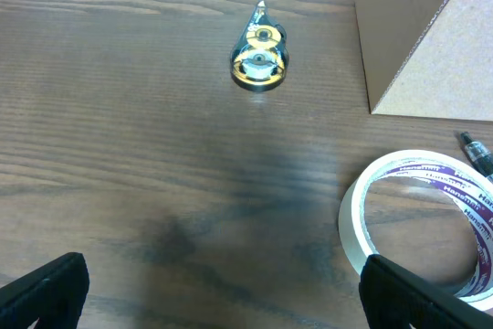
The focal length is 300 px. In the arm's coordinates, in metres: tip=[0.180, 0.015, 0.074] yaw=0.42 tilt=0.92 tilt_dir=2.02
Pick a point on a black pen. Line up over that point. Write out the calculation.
Black pen: at (486, 163)
Spot straight below the gripper: (225, 289)
Error right in the picture: about 0.173 m
Error up in the picture: about 0.077 m
Picture right, in the arm's axes = (cos(yaw), sin(yaw)) = (cos(0.42), sin(0.42)) = (0.913, 0.408)
Picture up, in the arm's axes = (-sin(yaw), cos(yaw)) = (-0.408, 0.913)
Move = error right * picture right + error up * picture up = 0.173 * (0.913, 0.408) + 0.077 * (-0.408, 0.913) = (0.127, 0.141) m
Goal = tip + move = (0.180, 0.015) + (0.127, 0.141) = (0.307, 0.156) m
Distance to move = sqrt(0.127^2 + 0.141^2) = 0.190 m
Lined up to begin with (within 0.02 m)? 0.190 >= 0.02, so no
